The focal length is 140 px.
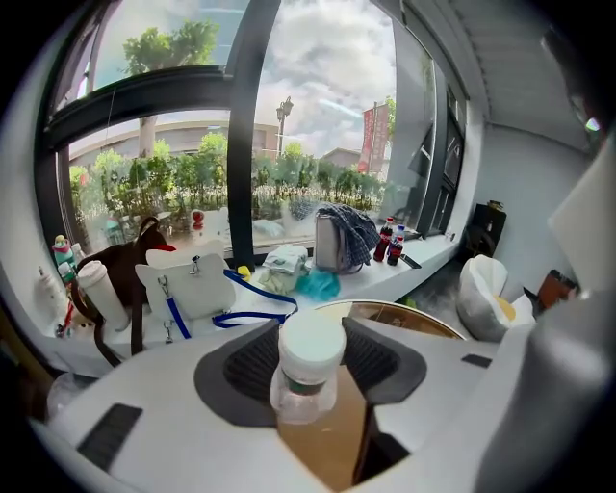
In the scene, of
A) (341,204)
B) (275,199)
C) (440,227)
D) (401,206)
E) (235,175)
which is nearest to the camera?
(235,175)

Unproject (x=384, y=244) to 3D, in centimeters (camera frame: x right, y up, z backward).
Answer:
(40.4, 2.3, -71.5)

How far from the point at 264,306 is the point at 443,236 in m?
2.43

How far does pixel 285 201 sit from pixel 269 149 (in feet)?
0.84

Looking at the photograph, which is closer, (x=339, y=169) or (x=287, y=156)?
(x=287, y=156)

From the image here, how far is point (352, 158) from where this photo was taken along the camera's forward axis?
0.75 meters

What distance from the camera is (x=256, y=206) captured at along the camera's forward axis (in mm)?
652

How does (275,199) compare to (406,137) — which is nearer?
(275,199)

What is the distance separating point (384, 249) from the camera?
0.73m

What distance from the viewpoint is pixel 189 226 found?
1.934 feet

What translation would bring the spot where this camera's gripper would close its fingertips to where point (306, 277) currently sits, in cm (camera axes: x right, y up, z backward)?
(-1.4, -5.0, -39.3)

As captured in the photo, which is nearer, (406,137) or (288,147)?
(288,147)

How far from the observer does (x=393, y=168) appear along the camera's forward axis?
94.9cm

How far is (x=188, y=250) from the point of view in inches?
11.50

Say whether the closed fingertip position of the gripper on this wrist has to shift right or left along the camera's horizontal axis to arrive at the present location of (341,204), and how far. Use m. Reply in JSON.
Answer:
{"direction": "right", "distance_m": 0.125}

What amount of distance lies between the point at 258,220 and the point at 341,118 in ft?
2.21

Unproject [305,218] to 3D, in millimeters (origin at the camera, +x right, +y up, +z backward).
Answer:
(-14, 172, -807)

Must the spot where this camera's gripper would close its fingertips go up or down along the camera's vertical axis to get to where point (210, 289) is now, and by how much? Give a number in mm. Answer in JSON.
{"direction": "down", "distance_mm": 46}

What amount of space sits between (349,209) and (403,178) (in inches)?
37.16

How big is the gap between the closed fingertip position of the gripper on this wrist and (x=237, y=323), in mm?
337

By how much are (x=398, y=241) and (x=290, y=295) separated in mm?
611

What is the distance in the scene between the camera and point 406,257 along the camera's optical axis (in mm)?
832

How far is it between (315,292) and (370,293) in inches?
10.67

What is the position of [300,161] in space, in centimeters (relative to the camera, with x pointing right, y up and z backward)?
(-3.5, 41.5, -62.8)

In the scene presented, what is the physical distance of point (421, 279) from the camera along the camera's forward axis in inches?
38.67

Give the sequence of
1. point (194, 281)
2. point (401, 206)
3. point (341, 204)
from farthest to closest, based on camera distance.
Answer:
point (401, 206) > point (341, 204) > point (194, 281)

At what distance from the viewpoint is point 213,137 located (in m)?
0.43
